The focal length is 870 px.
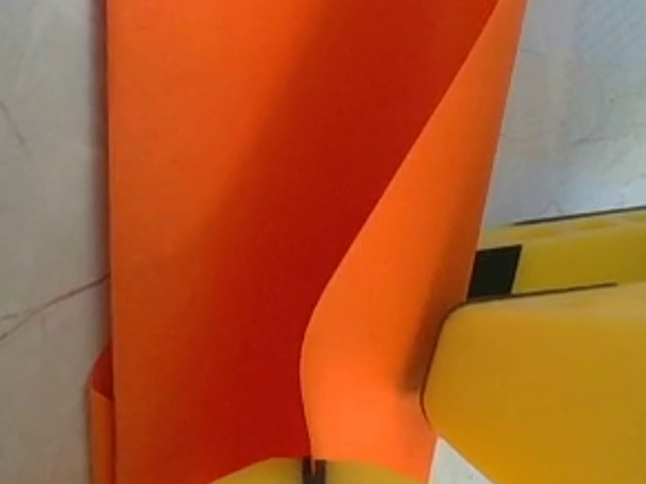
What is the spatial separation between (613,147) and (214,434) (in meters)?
0.165

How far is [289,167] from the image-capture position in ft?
0.342

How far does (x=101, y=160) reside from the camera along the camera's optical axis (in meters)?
0.086

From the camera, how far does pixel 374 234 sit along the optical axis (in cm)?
10.5

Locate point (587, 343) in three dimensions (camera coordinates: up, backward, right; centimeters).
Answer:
(-1.1, -9.4, 2.8)

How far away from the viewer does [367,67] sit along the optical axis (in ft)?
0.362

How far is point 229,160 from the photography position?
3.85 inches

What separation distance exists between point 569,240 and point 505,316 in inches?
1.86

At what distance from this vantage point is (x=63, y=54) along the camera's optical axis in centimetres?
7.9

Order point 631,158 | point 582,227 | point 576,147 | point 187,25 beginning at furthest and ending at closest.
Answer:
point 631,158, point 576,147, point 582,227, point 187,25

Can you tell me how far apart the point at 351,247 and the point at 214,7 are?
32 mm

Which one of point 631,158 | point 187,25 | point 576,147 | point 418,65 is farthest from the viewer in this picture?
point 631,158

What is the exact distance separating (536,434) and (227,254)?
4.0cm

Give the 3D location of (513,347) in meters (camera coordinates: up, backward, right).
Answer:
(-0.012, -0.100, 0.022)

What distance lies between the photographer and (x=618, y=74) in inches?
8.85

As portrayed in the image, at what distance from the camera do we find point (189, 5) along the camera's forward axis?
0.293 feet

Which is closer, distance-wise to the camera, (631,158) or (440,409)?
(440,409)

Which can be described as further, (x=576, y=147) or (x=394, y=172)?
(x=576, y=147)

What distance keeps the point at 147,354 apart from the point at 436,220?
0.042 meters

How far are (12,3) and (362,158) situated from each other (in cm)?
5.1

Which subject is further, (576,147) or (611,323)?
(576,147)

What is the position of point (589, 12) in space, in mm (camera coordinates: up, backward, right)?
(53, -198, 61)

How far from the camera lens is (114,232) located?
0.290 ft
